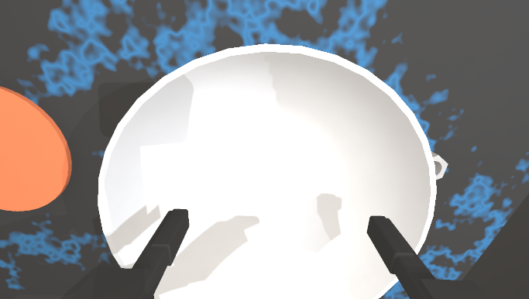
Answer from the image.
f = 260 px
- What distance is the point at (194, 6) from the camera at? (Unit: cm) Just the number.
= 15.9
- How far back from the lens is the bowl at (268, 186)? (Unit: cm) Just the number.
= 19.8
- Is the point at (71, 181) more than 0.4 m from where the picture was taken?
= no
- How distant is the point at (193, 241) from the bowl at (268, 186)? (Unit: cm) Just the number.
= 6.8
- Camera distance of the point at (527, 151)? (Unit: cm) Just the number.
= 20.0
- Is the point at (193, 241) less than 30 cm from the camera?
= yes
